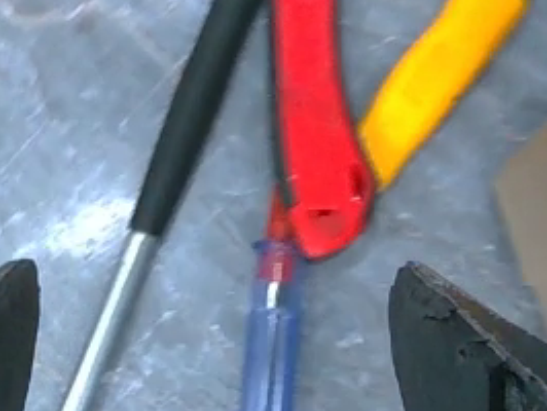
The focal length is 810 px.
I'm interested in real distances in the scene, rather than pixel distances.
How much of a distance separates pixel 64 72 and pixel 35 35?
22 mm

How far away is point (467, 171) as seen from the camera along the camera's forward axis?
14.26 inches

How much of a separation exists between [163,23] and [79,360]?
0.504ft

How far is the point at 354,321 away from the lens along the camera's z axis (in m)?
0.345

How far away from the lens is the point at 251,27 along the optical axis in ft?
1.195

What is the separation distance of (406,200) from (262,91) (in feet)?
0.261

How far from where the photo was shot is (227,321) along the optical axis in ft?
1.117

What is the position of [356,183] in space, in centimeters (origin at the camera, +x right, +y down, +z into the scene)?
(3.3, -0.9, 32.3)

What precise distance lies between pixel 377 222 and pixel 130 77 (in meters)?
0.127

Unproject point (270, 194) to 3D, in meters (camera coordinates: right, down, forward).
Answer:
(-0.002, -0.005, 0.352)

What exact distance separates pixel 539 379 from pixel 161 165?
0.260 m

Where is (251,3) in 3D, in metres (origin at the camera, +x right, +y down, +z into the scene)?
(-0.010, -0.090, 0.358)

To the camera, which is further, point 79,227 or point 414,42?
point 414,42

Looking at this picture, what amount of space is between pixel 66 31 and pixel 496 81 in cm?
19.6

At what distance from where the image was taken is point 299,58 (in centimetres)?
33.8

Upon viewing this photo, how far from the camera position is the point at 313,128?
12.88 inches

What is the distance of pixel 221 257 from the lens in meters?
0.345

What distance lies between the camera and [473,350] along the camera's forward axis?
0.103 m

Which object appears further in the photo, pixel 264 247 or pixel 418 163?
pixel 418 163

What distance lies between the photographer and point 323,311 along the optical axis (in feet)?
1.132

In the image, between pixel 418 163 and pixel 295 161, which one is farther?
pixel 418 163
